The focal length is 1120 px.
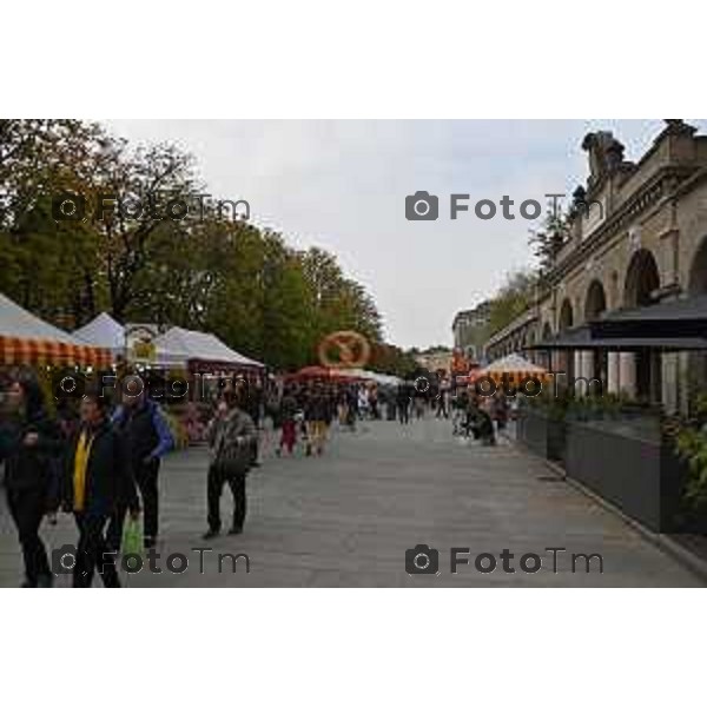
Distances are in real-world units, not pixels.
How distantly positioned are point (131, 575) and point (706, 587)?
496cm

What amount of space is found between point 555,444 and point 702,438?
14904 mm

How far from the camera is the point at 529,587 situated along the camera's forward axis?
9406 mm

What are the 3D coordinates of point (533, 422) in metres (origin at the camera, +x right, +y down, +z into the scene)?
(4.56, 1.75, 28.42)

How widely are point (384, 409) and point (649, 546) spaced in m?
51.5

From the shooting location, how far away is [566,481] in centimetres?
2027

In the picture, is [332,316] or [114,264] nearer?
[114,264]

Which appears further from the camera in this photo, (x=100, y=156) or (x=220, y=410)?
(x=100, y=156)

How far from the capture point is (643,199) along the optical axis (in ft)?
80.7

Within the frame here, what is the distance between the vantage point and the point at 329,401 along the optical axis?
27609 millimetres

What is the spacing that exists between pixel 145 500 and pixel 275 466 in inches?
435

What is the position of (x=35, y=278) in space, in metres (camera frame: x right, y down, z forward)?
(-6.71, -1.58, 23.66)

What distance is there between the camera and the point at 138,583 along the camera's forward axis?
923cm

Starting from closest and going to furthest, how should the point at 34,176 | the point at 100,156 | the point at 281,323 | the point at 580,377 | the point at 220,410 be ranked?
the point at 220,410
the point at 34,176
the point at 100,156
the point at 580,377
the point at 281,323

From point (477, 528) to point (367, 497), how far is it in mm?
3447

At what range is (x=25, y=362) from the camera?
16.9 metres

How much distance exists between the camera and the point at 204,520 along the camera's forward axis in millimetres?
13594

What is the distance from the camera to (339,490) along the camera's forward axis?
1742 cm

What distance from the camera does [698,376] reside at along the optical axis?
1493 cm

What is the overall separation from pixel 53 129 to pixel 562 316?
22.8 m

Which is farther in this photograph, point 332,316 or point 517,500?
point 332,316

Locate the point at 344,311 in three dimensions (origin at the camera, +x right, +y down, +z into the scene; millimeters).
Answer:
(-554, -2622, 70188)

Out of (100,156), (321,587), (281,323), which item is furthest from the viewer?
(281,323)
